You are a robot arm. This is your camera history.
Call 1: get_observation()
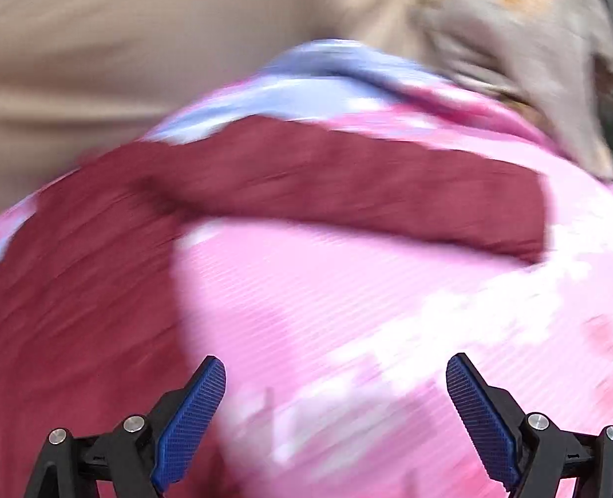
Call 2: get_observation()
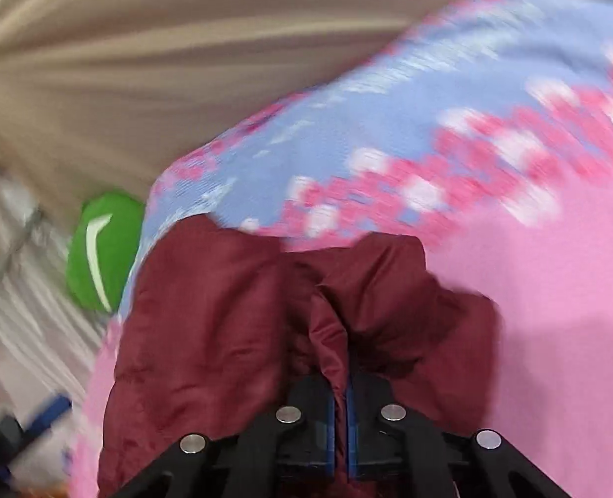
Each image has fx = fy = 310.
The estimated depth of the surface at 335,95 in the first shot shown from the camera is 428 millimeters.
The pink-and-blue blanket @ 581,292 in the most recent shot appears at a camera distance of 103 millimeters.
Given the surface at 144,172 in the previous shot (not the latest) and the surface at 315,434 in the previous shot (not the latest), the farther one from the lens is the surface at 144,172 in the previous shot (not the latest).
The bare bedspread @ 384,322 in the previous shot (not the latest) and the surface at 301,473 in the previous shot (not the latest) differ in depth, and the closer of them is the surface at 301,473 in the previous shot (not the latest).
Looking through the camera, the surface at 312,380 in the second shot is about 93 millimeters away.
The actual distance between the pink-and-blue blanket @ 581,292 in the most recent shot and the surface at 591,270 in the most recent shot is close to 14 millimeters.
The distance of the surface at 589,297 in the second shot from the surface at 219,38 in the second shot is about 545 millimeters.
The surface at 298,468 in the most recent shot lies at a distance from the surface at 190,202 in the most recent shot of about 635 millimeters.
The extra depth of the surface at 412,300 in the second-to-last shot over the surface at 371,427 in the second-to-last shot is 53 millimeters.
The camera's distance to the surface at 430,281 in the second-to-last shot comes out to 203 millimeters.
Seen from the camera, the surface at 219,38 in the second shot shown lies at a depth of 394 millimeters.
